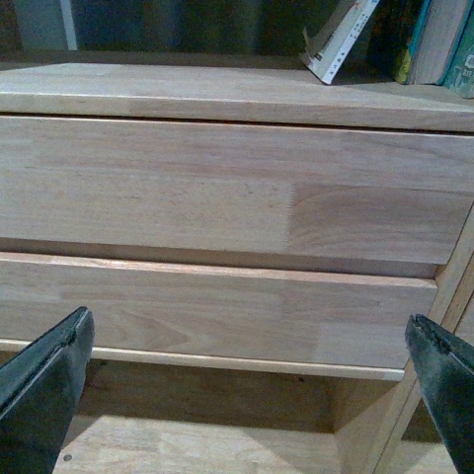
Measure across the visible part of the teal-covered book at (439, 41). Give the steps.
Actual size ≈ 3.5 cm
Edge pixels: (419, 35), (452, 46)
Size in the image = √((452 − 419)² + (46 − 35)²) = 35 px
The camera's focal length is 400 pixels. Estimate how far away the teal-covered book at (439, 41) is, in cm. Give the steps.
Depth = focal length × actual size ÷ size in the image = 400 × 3.5 ÷ 35 = 40.0 cm
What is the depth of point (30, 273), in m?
0.448
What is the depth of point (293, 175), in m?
0.358
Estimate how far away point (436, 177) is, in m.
0.348
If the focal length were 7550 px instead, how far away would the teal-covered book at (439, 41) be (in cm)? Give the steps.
Depth = focal length × actual size ÷ size in the image = 7550 × 3.5 ÷ 35 = 755.0 cm
